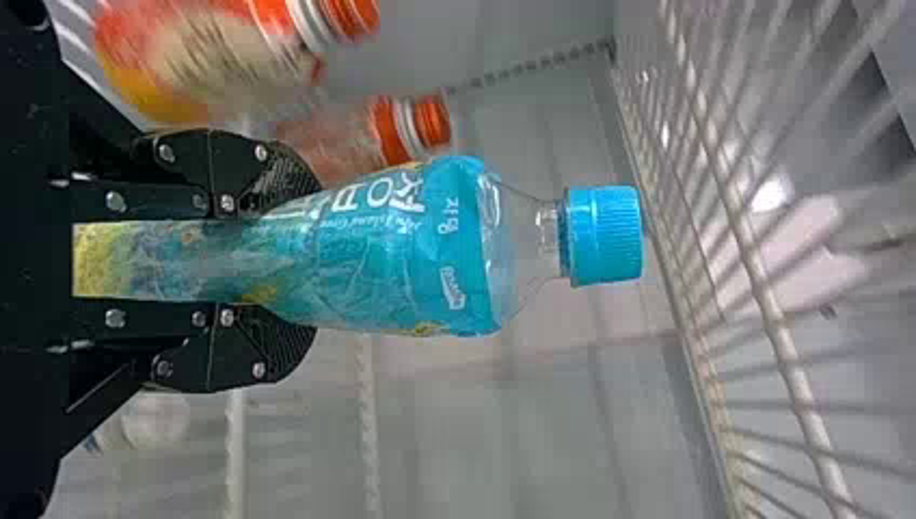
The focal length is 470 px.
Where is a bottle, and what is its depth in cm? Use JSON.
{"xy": [415, 254], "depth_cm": 13.2}
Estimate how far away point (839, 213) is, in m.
0.362
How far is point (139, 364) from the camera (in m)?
0.124
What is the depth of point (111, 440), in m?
0.324
